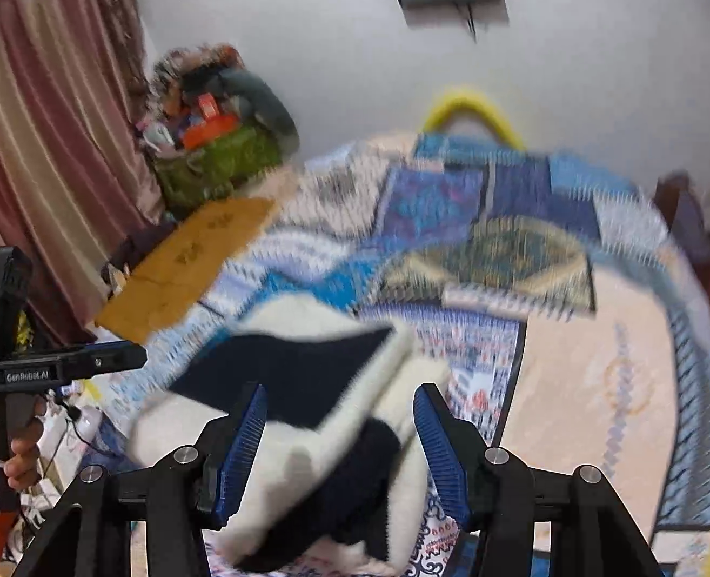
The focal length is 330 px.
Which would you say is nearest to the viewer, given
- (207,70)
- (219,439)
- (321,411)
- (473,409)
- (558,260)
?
(219,439)

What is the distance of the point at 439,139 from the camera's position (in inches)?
28.99

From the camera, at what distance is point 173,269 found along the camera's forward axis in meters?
0.717

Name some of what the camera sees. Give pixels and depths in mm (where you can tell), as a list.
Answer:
- yellow hoop (470, 107)
- white wall (346, 59): 1251 mm

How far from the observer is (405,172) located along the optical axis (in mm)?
655

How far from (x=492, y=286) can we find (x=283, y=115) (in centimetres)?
155.8

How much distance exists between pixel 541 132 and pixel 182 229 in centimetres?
140.5

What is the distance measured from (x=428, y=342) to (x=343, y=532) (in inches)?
6.80

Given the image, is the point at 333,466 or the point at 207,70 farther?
the point at 207,70

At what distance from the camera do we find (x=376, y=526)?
14.1 cm

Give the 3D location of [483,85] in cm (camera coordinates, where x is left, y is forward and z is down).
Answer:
(-53.4, 111.9, -83.6)

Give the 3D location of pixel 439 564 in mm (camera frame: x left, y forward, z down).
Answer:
(-55, 148, 166)

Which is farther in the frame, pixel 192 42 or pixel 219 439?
pixel 192 42

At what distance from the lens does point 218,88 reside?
4.245 ft

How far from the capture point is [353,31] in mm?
1144

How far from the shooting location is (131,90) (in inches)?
54.50

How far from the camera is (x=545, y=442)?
19.5 cm

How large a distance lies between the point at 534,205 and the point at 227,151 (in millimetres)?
1357
